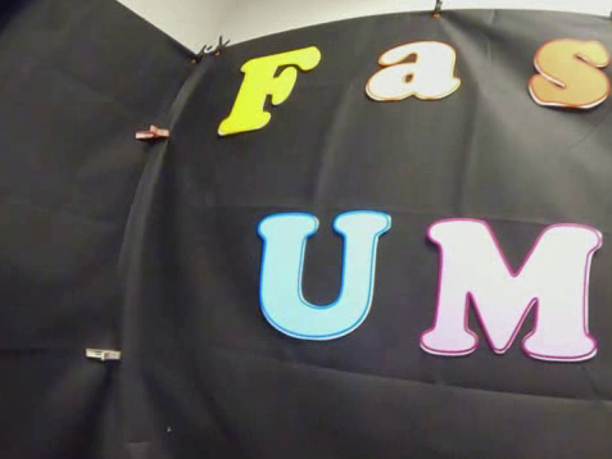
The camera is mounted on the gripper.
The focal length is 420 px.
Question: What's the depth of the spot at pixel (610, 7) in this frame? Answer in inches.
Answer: 34.6

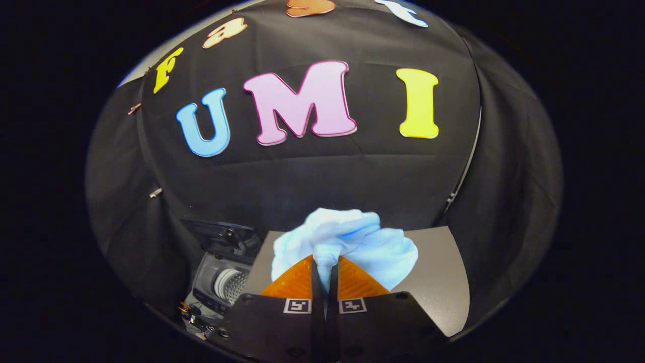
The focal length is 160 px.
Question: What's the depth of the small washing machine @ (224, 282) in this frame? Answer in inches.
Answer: 17.8

